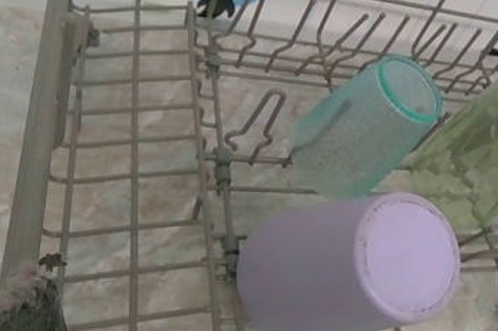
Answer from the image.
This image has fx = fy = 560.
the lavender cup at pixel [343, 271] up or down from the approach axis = Down.
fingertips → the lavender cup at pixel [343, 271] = 6.6 inches.
